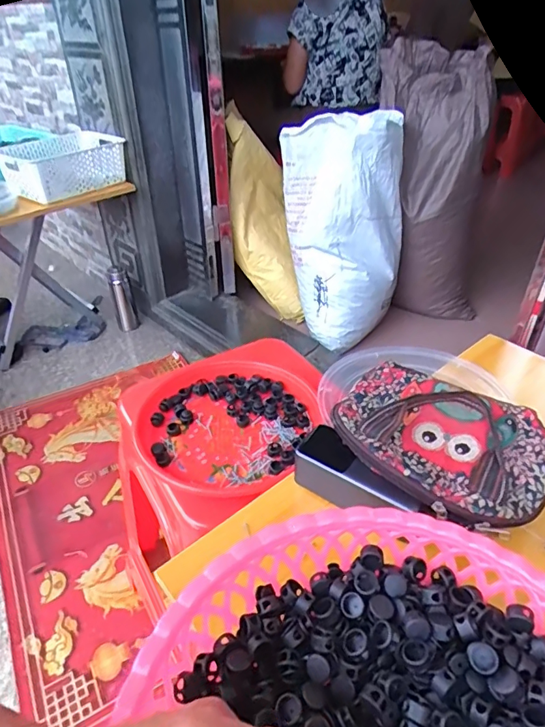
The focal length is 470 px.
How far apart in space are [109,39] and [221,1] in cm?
120.0

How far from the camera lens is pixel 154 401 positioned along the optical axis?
63.3 centimetres

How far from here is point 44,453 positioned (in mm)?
1201

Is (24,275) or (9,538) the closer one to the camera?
(9,538)

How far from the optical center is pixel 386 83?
4.562 ft

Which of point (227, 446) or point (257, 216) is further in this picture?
point (257, 216)

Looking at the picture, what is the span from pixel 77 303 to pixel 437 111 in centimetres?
130.0

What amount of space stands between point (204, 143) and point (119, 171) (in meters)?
0.30

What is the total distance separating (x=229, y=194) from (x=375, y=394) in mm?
1222

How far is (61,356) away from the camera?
1537mm

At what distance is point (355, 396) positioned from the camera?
1.727ft

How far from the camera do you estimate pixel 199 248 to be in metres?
1.59

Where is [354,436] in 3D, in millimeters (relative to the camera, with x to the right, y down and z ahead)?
(80, 71, 461)

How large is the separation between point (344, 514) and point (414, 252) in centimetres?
133.0

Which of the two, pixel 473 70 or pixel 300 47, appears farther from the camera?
pixel 300 47

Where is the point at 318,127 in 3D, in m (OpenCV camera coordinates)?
(0.135, -0.691, 1.392)

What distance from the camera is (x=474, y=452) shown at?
0.46 meters

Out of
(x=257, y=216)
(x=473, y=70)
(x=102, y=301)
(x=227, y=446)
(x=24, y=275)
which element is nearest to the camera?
(x=227, y=446)

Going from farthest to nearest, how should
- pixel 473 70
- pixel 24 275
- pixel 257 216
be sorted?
pixel 257 216 → pixel 24 275 → pixel 473 70

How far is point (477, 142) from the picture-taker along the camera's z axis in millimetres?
1345

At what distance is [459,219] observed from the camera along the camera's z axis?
4.872ft

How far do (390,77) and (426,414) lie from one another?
1269 mm

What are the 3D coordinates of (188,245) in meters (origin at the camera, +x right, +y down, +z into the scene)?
(-0.289, -0.403, 1.626)
